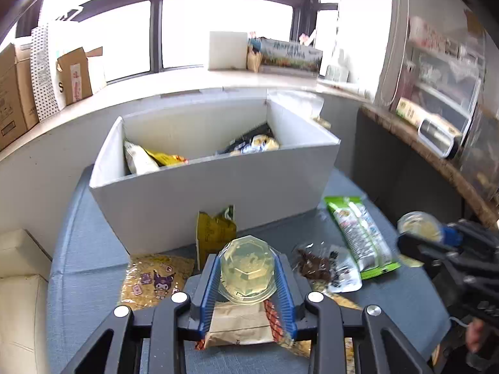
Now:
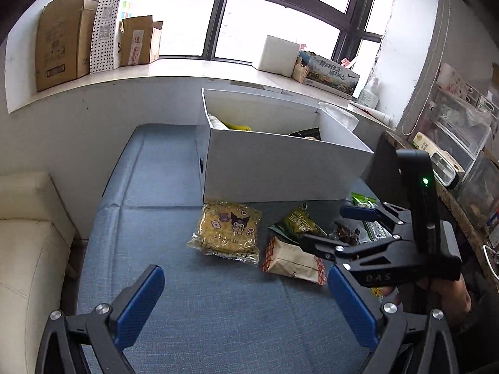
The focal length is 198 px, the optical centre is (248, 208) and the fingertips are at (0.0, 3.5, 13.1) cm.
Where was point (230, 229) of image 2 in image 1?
[152, 294]
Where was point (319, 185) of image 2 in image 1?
[278, 199]
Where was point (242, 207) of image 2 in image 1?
[168, 260]
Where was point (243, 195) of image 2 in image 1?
[173, 239]
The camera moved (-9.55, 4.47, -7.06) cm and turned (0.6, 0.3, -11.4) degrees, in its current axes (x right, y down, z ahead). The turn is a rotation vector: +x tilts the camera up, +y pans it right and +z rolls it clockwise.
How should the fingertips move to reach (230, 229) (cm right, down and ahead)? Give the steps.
Same point in image 1: (152, 294)
Lens distortion: too large to triangulate
Depth by eye ≈ 24.8 cm
Right of the camera = (x - centre x) · depth / focal length = (230 - 248) · 24.8 / 198 = -2.3 cm
Down from the camera = (y - centre y) · depth / focal length = (229 - 208) · 24.8 / 198 = 2.6 cm
From the fingertips = (right, down, depth) - fingertips = (-2.3, 2.6, 24.8) - (0.0, 3.5, 13.1) = (-2.3, -0.9, 11.7) cm
If I closed now, would that point be between the fingertips? no
